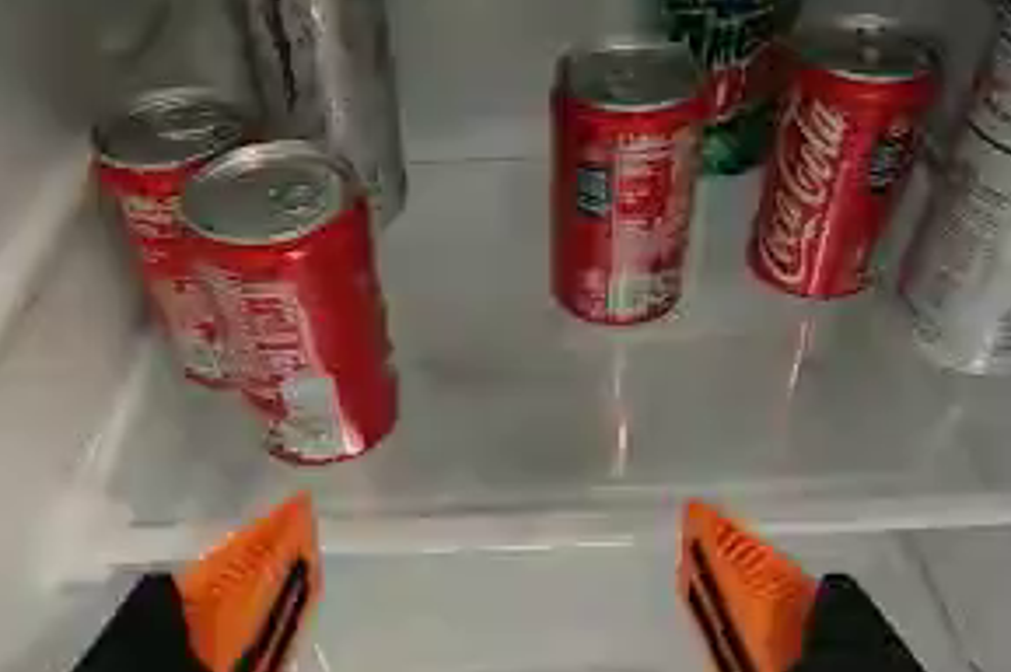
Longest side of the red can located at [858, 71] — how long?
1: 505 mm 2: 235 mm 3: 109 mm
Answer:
3
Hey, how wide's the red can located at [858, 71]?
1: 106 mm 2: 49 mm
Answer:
2
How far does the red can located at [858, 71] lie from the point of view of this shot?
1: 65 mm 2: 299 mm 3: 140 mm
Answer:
2
